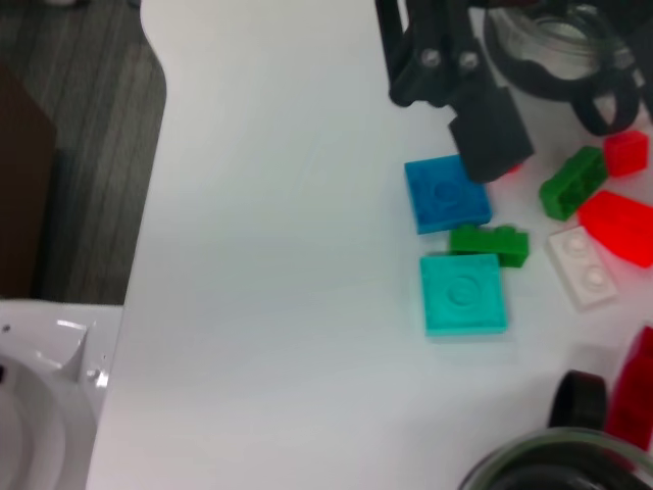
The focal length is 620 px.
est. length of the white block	1.3 inches
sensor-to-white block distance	10.1 inches
